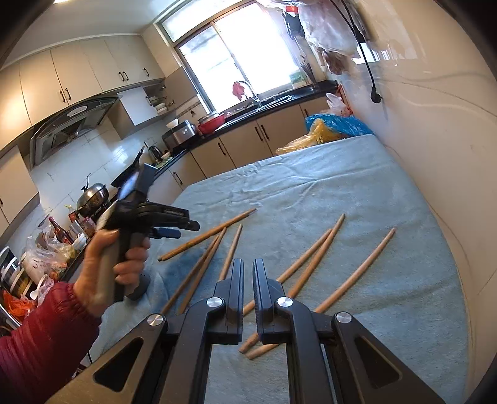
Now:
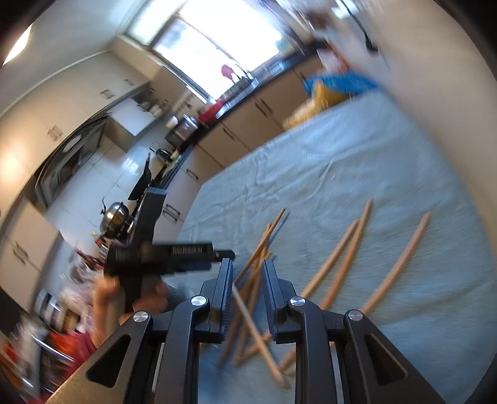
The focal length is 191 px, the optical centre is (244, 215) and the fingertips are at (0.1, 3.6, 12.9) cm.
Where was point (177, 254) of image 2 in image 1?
[167, 213]
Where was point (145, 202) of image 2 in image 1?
[144, 171]
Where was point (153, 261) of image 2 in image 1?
[148, 215]
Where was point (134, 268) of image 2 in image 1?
[130, 222]
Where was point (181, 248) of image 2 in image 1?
[170, 210]
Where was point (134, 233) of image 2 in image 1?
[135, 193]
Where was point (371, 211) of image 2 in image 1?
[343, 222]
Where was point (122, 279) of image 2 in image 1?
[120, 230]
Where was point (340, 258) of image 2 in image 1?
[312, 257]
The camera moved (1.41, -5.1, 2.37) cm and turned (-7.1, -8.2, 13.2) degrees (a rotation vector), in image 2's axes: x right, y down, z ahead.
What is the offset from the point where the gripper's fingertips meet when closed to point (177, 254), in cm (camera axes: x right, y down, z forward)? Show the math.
Match in image 1: (167, 213)
Lens distortion: small
With the camera's turn undone = (167, 213) rotated by (7.1, 8.2, -13.2) degrees = (196, 204)
Shift in y = 204 - 254 = -50 px
Pixels from centre = 204 - 215 = -11 px
Depth = (focal length × move down - pixels from centre × move ahead) / shift = (191 × (-5.1) - (-11) × 2.37) / (-50) = (-974.1 - (-26.07)) / (-50) = -948.03 / (-50) = 19.0 cm
Right of the camera ≈ -7.1 cm
Down from the camera ≈ 4.2 cm
Offset = (right, down, depth) - fingertips = (-7.1, 4.2, 19.0) - (0.1, 3.6, 12.9) = (-7.2, 0.6, 6.1) cm
Between the fingers? no
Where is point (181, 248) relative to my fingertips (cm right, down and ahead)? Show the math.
Match in image 1: (170, 210)
Lens distortion: small
With the camera's turn undone = (170, 210) rotated by (7.1, 8.2, -13.2) degrees = (198, 200)
Shift in y = 200 - 248 = -48 px
Pixels from centre = 200 - 215 = -15 px
Depth = (focal length × move down - pixels from centre × move ahead) / shift = (191 × (-5.1) - (-15) × 2.37) / (-48) = (-974.1 - (-35.55)) / (-48) = -938.55 / (-48) = 19.6 cm
Right of the camera ≈ -6.8 cm
Down from the camera ≈ 3.6 cm
Offset = (right, down, depth) - fingertips = (-6.8, 3.6, 19.6) - (0.1, 3.6, 12.9) = (-6.9, 0.0, 6.7) cm
Between the fingers? no
